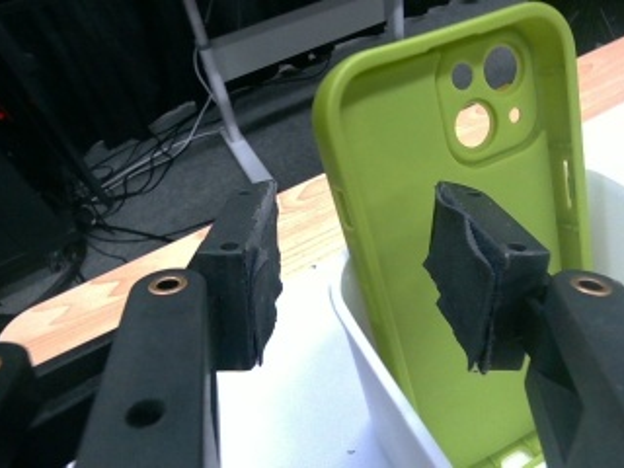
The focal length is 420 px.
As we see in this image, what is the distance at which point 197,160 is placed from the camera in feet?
5.33

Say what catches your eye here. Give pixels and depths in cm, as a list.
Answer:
- phone case (445, 158): 11.9 cm

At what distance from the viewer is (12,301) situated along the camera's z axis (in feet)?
4.18

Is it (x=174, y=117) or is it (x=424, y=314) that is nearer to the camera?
(x=424, y=314)

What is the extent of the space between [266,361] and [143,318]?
0.514 feet

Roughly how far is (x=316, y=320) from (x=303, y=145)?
139.1 cm

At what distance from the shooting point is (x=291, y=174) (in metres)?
1.45

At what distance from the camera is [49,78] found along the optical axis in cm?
154.4

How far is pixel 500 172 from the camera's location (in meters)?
0.13

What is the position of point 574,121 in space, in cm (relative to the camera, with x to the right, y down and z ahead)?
(7.6, -3.3, 11.9)

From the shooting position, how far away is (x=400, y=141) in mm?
114

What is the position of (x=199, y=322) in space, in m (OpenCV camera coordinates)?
(-0.017, 0.014, 0.065)

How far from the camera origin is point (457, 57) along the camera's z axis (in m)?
0.11

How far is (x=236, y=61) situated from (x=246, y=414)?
1.51 m

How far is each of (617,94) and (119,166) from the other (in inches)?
65.79

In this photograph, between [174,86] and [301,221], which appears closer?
[301,221]

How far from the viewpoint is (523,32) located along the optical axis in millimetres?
114

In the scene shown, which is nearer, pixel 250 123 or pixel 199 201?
pixel 199 201
